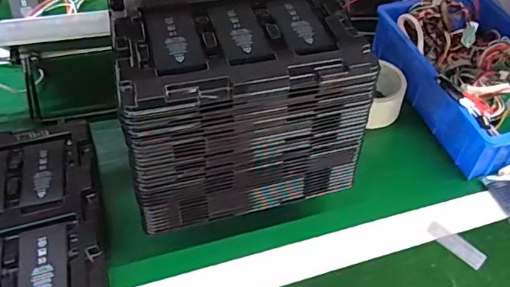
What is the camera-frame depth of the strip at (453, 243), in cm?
54.9
